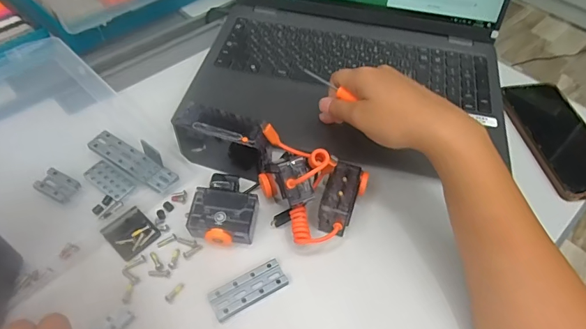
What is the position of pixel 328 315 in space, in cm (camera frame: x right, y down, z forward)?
(2.9, 12.5, 33.8)

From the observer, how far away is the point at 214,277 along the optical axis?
0.35 meters

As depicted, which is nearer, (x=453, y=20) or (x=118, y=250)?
(x=118, y=250)

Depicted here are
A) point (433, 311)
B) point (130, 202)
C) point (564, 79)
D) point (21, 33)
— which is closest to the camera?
point (433, 311)

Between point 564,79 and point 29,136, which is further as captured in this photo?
point 564,79

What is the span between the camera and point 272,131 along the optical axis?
37.4 centimetres

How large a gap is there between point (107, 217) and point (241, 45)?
0.27 metres

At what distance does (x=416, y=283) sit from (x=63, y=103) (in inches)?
16.51

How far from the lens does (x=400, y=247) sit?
0.37 meters

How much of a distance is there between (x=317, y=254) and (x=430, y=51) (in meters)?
0.31

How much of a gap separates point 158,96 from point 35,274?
0.22 m

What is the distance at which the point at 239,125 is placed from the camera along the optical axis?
38.3cm

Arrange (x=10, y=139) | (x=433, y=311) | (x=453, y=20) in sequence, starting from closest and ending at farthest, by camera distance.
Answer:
(x=433, y=311), (x=10, y=139), (x=453, y=20)

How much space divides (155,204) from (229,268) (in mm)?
96

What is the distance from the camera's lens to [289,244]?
370 millimetres

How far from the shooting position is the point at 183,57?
0.51 meters

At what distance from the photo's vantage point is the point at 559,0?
183.8 cm

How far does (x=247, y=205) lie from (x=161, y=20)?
1.154ft

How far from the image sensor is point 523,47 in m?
1.65

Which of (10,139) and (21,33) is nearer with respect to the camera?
(10,139)

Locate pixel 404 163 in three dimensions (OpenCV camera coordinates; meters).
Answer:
(0.114, -0.001, 0.418)

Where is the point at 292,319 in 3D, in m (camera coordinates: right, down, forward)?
(0.000, 0.126, 0.332)

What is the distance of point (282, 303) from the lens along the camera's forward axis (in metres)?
0.34
